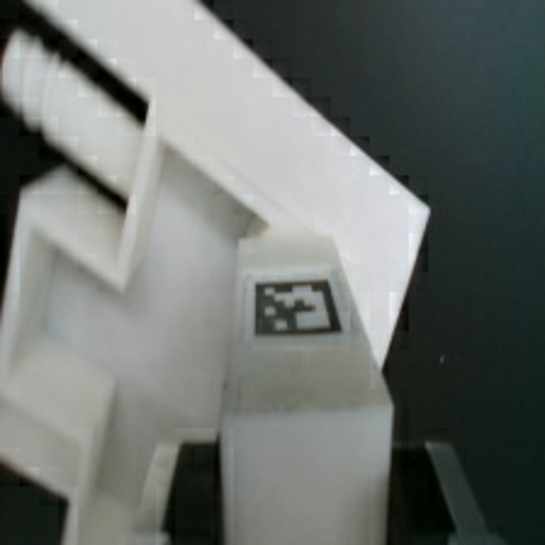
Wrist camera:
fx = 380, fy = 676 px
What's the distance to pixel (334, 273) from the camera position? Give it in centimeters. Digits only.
9.9

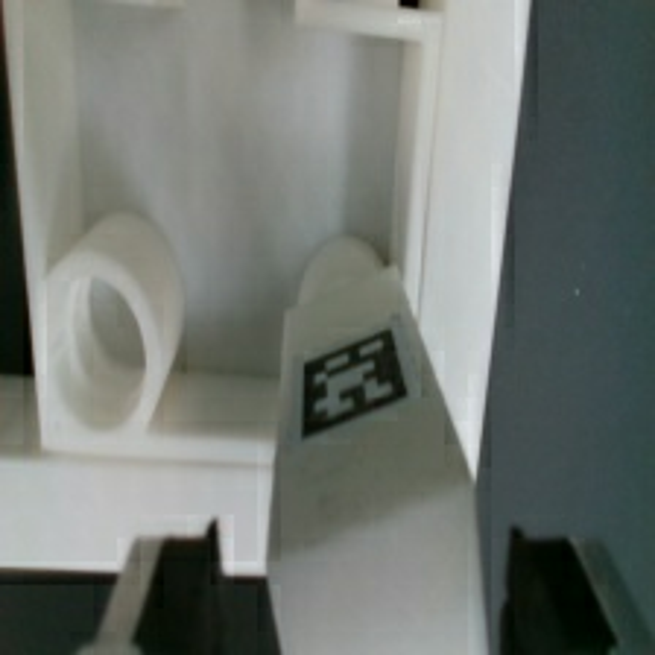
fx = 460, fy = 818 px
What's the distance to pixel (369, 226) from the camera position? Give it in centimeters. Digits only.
14.7

